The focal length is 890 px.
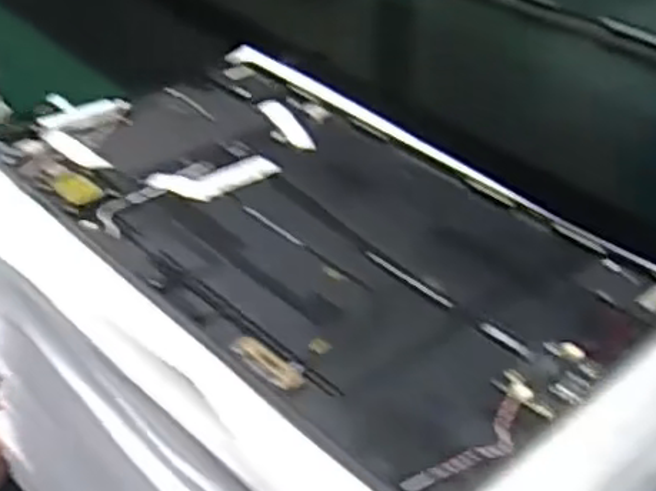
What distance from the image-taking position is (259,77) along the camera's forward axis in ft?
1.577

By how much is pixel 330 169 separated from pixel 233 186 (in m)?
0.050

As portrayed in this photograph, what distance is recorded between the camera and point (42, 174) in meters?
0.378

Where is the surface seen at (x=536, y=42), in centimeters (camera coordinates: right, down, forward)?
(30.2, -30.2, 136.1)

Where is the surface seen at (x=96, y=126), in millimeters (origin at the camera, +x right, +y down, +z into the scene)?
(-112, -58, 419)

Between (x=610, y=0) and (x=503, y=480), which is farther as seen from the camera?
(x=610, y=0)

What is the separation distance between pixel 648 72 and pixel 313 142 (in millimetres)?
941

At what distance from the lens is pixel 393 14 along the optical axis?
146.4cm

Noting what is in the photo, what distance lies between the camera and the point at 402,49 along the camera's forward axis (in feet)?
4.873

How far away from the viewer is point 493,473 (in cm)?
28.3

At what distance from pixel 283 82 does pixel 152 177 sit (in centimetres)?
12.2

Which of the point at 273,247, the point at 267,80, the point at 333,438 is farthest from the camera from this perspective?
the point at 267,80

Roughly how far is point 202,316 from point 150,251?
43mm

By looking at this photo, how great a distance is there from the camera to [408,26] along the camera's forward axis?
1.465 metres

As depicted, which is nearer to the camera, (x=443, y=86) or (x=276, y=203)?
(x=276, y=203)

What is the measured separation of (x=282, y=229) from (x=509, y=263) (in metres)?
0.091

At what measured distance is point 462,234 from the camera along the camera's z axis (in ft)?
1.262

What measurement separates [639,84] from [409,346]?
105.3 centimetres

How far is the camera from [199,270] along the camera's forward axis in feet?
1.117

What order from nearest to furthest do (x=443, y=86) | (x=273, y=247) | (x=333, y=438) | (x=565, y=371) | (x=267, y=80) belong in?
(x=333, y=438), (x=565, y=371), (x=273, y=247), (x=267, y=80), (x=443, y=86)

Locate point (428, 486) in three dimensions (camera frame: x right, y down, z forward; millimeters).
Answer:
(28, 70, 275)

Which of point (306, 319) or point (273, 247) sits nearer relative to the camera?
point (306, 319)

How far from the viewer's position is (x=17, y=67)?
39.89 inches
